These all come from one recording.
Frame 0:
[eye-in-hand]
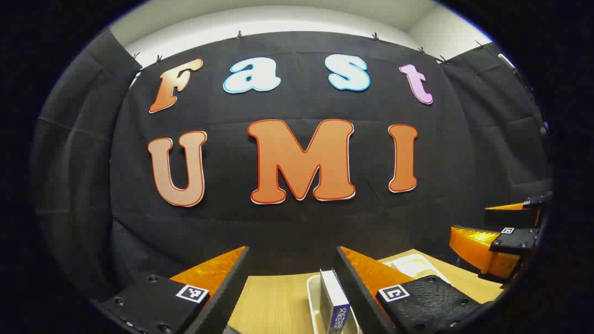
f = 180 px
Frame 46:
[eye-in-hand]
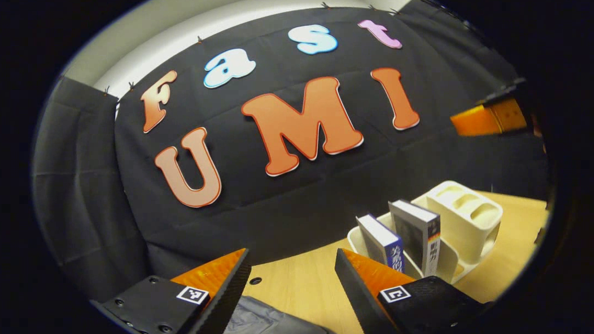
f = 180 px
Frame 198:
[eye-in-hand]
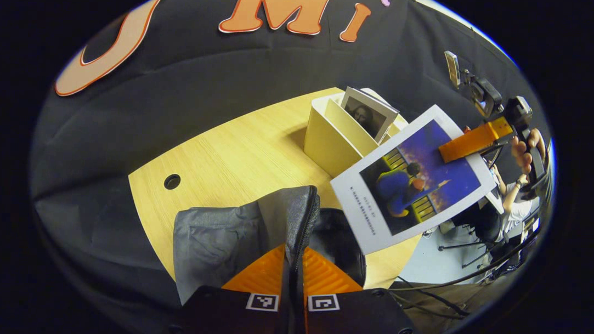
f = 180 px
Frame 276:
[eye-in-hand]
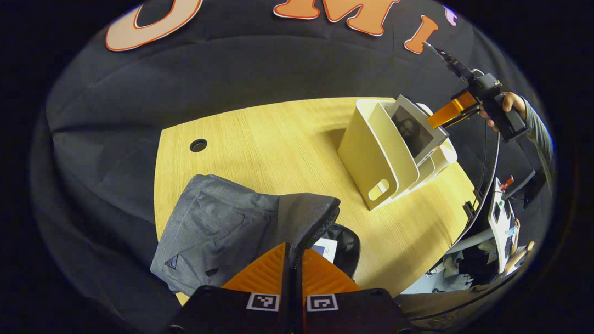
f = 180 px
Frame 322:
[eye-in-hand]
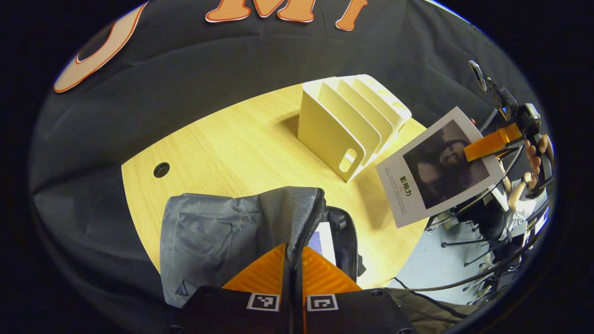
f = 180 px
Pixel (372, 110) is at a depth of 451 mm.
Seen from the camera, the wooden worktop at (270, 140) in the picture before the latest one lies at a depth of 523 mm.
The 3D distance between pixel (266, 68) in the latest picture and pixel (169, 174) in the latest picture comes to 532 mm.
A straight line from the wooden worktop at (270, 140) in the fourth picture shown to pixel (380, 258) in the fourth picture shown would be 482 mm long.
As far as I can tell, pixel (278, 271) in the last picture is 90 mm from the camera.
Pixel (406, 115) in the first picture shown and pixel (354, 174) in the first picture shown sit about 323 mm from each other.
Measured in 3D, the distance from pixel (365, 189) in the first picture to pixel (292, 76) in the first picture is 467 mm.
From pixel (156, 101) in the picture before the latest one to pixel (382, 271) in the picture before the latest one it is 829 mm.
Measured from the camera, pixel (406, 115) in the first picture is 509 mm away.
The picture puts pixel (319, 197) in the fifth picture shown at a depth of 152 mm.
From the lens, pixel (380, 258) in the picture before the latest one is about 334 mm away.
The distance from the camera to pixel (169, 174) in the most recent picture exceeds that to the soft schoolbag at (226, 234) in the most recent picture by 103 mm.
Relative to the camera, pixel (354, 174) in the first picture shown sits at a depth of 506 mm.
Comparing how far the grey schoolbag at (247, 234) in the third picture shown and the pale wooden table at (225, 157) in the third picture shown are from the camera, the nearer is the grey schoolbag.
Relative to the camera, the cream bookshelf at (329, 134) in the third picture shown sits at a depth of 444 mm.
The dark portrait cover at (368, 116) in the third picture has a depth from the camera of 457 mm.
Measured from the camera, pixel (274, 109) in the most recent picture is 640 mm away.
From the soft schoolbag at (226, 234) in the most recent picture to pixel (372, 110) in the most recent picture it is 508 mm.
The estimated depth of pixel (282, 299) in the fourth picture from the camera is 62 mm.
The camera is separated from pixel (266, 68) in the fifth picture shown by 560 mm.
